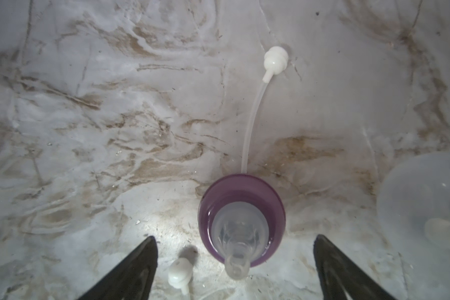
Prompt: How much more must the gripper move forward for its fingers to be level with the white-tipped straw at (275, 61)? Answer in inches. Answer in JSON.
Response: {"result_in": 3.3}

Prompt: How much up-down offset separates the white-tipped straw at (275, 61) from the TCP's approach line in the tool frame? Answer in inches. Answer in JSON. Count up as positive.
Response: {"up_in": 3.4}

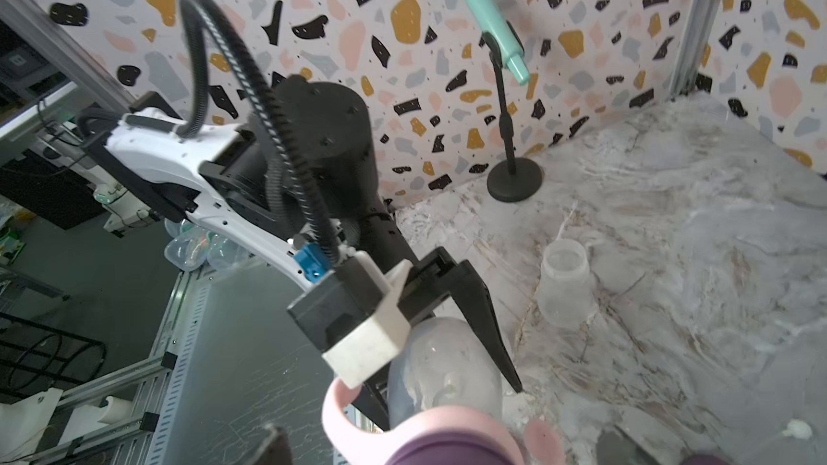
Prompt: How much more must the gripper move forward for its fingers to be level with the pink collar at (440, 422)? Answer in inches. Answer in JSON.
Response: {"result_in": 1.0}

